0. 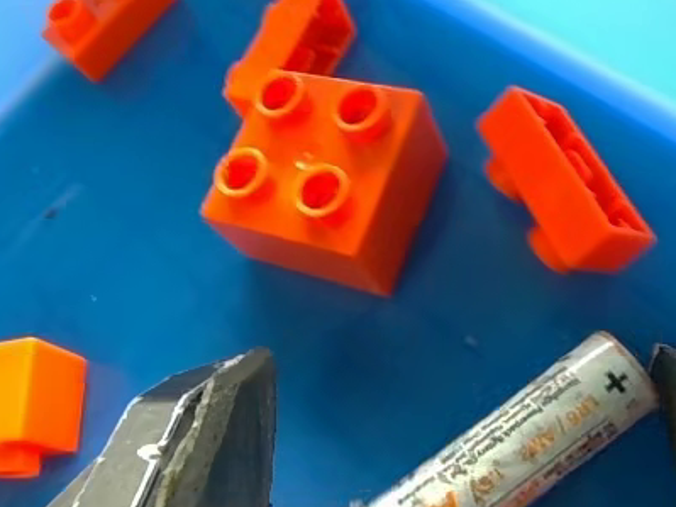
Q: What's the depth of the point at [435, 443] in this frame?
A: 0.109 metres
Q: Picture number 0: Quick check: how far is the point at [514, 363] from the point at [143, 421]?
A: 0.062 metres
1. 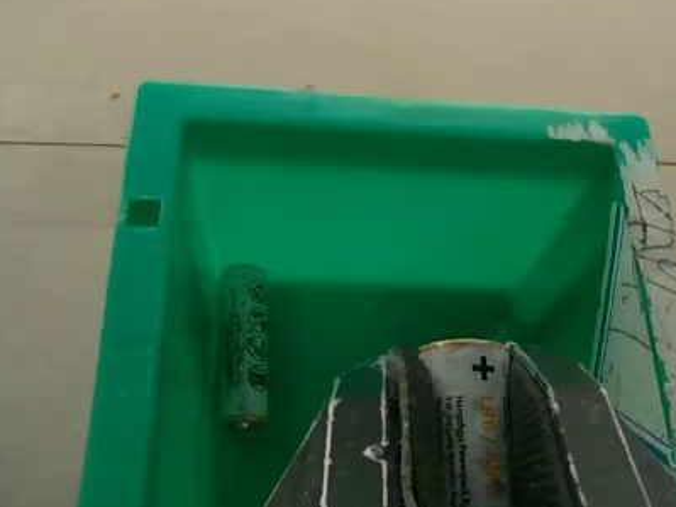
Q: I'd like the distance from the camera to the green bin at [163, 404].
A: 0.118 metres
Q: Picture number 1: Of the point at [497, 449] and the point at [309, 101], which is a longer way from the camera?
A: the point at [309, 101]
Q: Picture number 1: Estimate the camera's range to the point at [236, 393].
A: 0.158 metres
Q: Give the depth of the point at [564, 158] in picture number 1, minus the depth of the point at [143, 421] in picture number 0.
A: 0.072 metres
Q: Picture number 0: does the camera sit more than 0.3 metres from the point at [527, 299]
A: no
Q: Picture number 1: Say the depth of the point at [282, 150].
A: 0.146 metres
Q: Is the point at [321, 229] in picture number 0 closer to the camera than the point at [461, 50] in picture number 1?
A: yes
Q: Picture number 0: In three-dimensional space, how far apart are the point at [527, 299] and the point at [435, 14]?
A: 0.064 metres
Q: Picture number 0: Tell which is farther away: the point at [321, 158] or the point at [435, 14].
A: the point at [435, 14]
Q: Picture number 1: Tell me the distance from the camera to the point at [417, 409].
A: 0.078 metres
